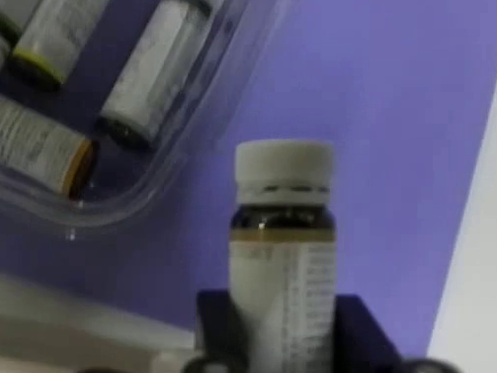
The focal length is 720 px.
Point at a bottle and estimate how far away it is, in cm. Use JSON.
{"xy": [284, 293], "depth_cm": 15.6}
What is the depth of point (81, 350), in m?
0.30
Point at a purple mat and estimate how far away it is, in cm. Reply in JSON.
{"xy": [384, 61], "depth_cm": 32.3}
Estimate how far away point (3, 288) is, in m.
0.30
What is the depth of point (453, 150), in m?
0.32
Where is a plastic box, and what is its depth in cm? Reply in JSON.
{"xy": [75, 218], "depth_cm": 30.7}
